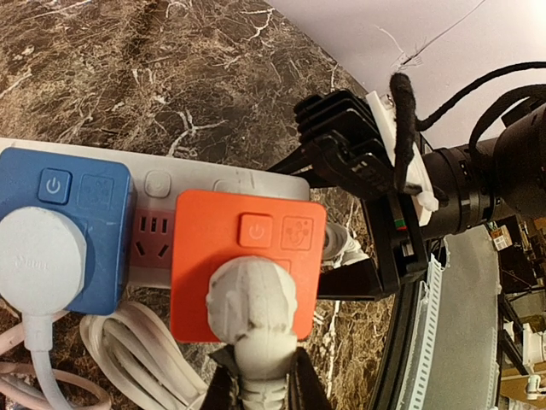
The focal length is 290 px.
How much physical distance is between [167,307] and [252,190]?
4.49 inches

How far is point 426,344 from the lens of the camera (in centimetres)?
36.2

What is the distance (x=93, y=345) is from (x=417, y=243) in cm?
19.8

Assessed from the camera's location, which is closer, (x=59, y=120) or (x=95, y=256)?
(x=95, y=256)

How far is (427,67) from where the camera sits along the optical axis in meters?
0.537

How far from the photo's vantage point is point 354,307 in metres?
0.312

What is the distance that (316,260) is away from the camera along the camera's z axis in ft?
0.370

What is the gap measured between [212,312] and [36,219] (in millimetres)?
66

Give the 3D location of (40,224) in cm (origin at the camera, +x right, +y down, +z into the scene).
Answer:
(-7.3, 0.6, 7.5)

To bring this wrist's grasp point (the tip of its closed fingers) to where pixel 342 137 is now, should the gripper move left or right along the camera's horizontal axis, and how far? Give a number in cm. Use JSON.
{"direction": "right", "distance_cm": 2.5}

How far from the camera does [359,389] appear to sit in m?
0.272

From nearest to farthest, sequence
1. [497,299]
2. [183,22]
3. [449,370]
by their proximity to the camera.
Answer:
[183,22]
[449,370]
[497,299]

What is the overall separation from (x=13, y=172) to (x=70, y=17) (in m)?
0.301

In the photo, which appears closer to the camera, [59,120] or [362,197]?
[362,197]

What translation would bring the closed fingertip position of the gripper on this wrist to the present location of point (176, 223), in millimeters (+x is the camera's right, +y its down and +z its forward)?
(-34, -48, 6)

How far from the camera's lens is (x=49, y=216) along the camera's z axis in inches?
3.04

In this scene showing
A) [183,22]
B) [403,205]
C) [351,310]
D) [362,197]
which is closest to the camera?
[362,197]

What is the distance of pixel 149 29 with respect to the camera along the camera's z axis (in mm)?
305

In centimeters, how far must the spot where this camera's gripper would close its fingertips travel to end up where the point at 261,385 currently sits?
1.6

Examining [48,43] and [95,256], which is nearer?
[95,256]

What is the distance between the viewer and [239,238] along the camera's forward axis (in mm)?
104

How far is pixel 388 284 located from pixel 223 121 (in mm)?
243

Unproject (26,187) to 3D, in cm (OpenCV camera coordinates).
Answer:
(-9.0, -0.7, 8.5)

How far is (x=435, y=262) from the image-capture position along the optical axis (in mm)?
453

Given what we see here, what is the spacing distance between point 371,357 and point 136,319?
0.896 feet

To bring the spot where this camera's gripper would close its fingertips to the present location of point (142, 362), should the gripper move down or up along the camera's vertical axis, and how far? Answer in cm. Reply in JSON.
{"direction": "down", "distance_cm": 3.6}

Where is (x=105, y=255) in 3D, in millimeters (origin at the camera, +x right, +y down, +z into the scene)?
(-58, 18, 95)
